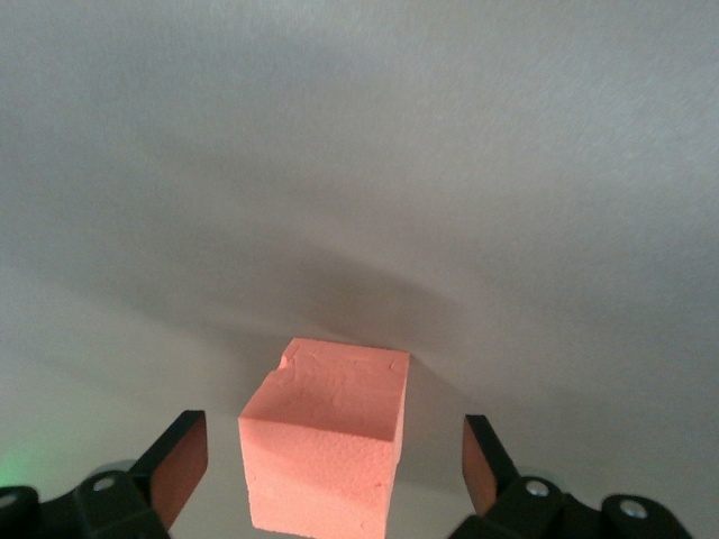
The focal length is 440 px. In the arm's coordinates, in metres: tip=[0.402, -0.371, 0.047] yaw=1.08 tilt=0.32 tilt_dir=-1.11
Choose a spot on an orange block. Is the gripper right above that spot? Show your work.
Orange block: at (326, 449)
Spot straight below the gripper: (335, 438)
Gap right in the picture: about -0.001 m
Gap up in the picture: about 0.002 m
Picture right, in the arm's axes = (cos(yaw), sin(yaw)) = (cos(1.08), sin(1.08)) = (0.471, 0.882)
Picture up, in the arm's axes = (-sin(yaw), cos(yaw)) = (-0.882, 0.471)
Move = gap right * picture right + gap up * picture up = -0.001 * (0.471, 0.882) + 0.002 * (-0.882, 0.471) = (-0.002, 0.000) m
New position = tip + move = (0.402, -0.371) + (-0.002, 0.000) = (0.400, -0.371) m
Length of the move = sqrt((-0.002)^2 + 0.000^2) = 0.002 m
Lined up (within 0.02 m)? 0.002 < 0.02, so yes
